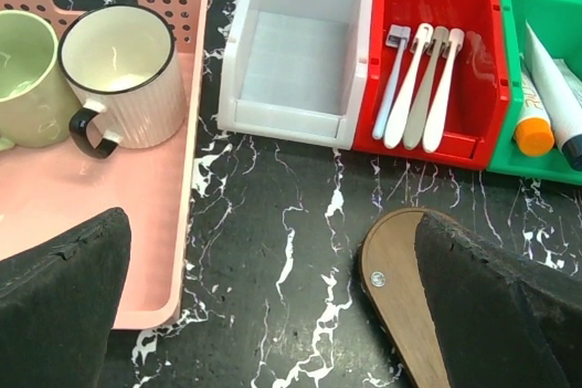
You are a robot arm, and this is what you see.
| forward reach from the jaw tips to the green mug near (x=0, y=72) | 0.24m |
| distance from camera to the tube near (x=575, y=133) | 0.39m |
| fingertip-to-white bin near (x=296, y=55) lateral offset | right: 0.02m |
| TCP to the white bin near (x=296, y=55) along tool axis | 0.32m |
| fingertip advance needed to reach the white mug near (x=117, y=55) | 0.24m |
